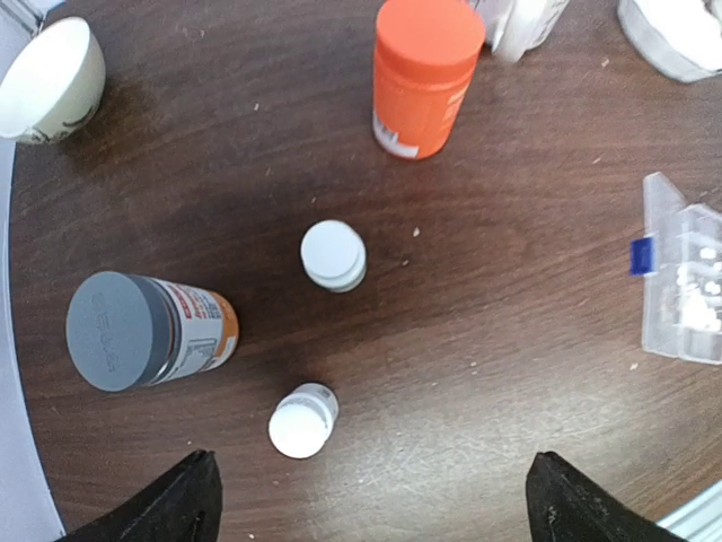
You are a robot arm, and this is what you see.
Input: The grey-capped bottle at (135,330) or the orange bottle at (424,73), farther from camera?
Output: The orange bottle is farther.
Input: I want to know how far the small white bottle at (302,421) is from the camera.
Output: I'd estimate 177 mm.
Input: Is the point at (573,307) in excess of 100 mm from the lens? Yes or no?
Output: yes
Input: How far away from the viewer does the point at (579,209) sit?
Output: Its depth is about 249 mm.
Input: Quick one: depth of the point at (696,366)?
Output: Its depth is about 236 mm.
